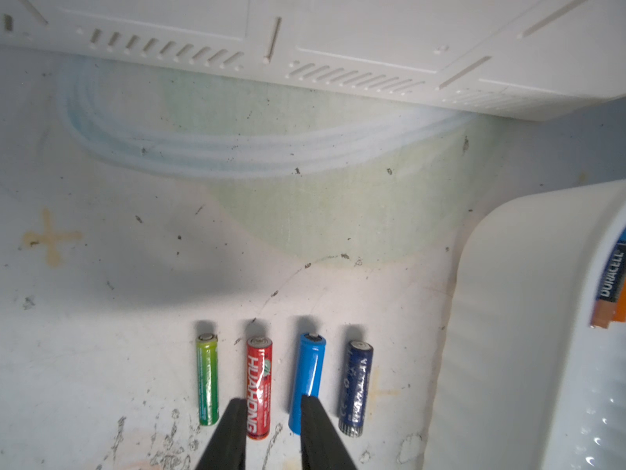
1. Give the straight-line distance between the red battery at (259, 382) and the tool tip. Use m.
0.038
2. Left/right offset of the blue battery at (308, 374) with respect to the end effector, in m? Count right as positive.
0.017
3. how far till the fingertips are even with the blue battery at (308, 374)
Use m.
0.032
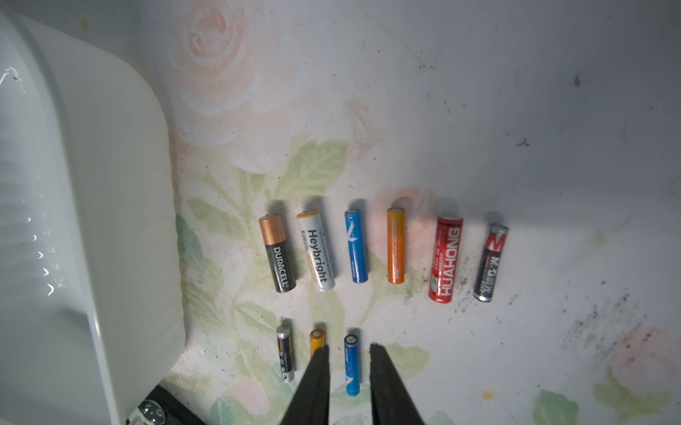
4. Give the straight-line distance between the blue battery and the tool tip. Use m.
0.095
